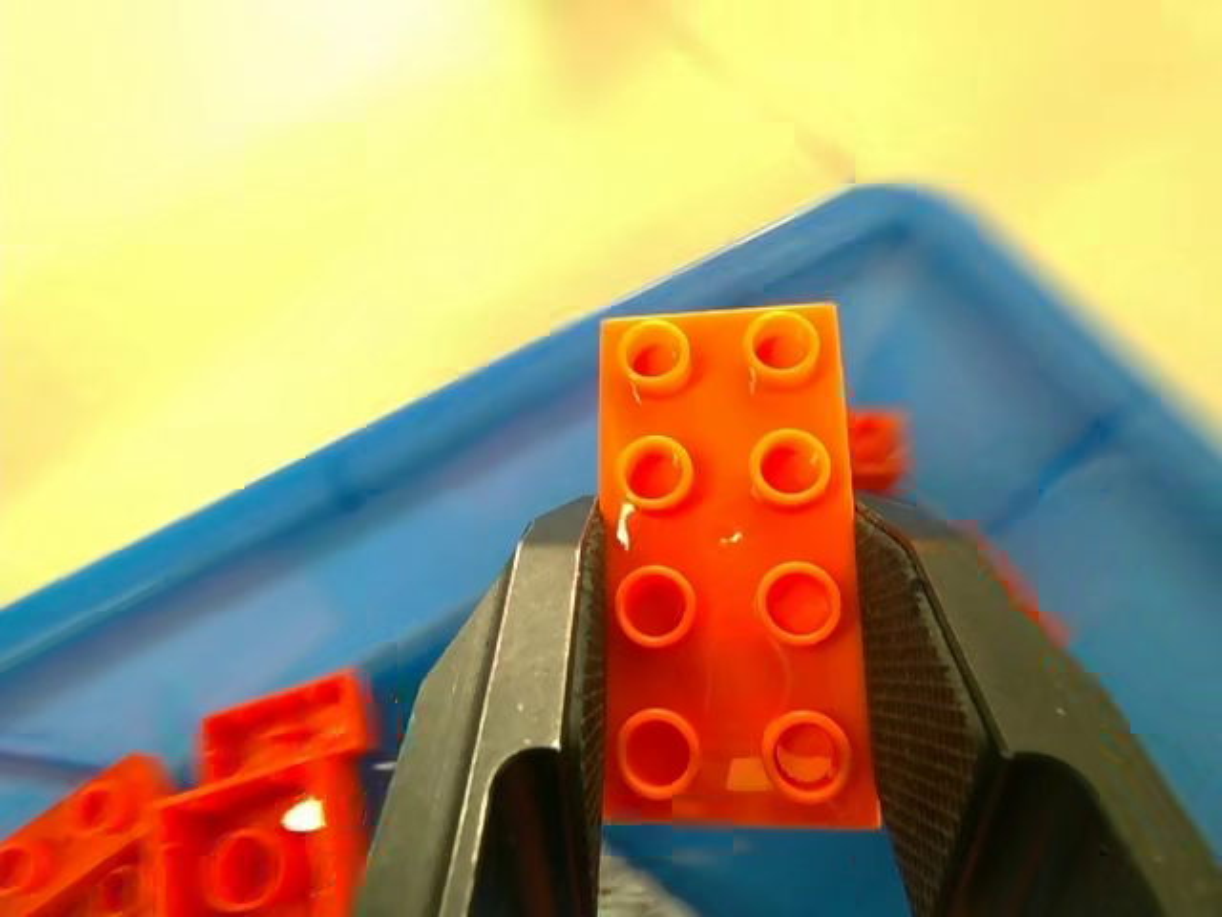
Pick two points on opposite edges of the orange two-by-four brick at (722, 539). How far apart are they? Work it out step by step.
Real size ≈ 6.0 cm
Edge pixels: (706, 311), (743, 824)
Size in pixels = √((743 - 706)² + (824 - 311)²) = 514 px
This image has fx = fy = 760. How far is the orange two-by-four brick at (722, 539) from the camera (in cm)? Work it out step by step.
Depth = focal length · real size / size in pixels = 760 · 6.0 / 514 = 8.9 cm
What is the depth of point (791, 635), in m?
0.08
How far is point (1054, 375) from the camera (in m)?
0.13
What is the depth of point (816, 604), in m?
0.08
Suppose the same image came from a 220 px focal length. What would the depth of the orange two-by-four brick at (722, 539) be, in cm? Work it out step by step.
Depth = focal length · real size / size in pixels = 220 · 6.0 / 514 = 2.6 cm
